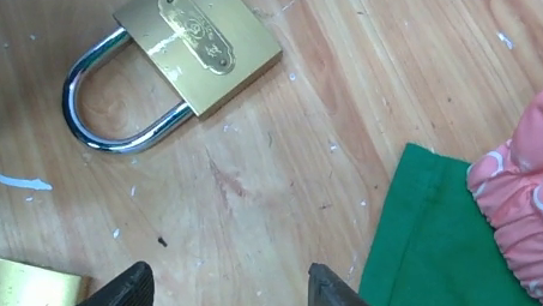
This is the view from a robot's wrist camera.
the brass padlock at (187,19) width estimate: 6.3 centimeters
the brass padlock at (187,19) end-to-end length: 9.8 centimeters
